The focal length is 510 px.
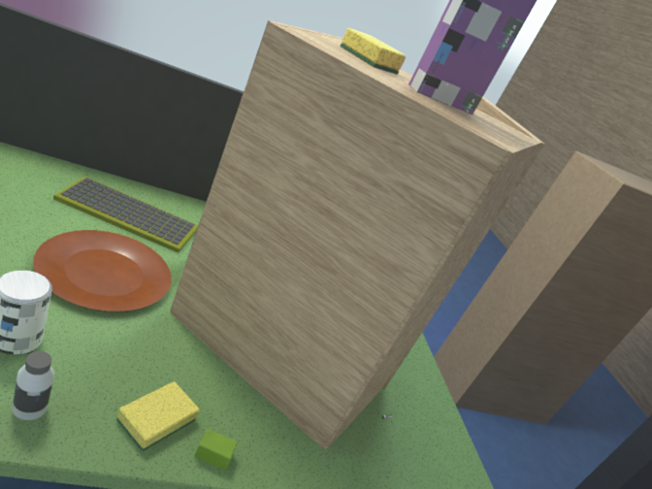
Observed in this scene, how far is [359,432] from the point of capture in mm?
919

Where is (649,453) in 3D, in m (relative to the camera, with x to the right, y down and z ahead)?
(0.967, 0.626, 1.575)

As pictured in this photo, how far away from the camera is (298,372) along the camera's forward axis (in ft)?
2.770

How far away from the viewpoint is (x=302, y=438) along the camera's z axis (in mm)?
855

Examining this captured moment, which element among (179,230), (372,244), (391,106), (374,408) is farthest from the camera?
(179,230)

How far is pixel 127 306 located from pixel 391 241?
51.3cm

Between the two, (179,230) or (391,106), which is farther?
(179,230)

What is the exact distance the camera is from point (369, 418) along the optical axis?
95.8cm

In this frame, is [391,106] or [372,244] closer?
[391,106]

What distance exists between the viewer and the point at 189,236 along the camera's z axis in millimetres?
1198

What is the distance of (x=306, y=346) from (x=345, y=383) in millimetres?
85

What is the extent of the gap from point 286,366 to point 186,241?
0.465 metres

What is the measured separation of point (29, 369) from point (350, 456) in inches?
20.22

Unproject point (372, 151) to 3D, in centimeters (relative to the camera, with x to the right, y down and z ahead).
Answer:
(6.2, -12.4, 69.3)

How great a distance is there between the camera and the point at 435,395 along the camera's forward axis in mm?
1098

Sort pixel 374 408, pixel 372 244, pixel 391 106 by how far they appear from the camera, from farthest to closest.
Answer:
pixel 374 408
pixel 372 244
pixel 391 106

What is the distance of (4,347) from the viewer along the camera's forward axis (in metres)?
0.744

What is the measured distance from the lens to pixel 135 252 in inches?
42.07

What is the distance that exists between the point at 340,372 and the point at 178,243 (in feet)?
1.762

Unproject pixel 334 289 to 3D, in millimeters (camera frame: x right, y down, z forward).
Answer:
(12, 68, 773)

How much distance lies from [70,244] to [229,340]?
1.279ft

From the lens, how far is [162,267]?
1.059 metres
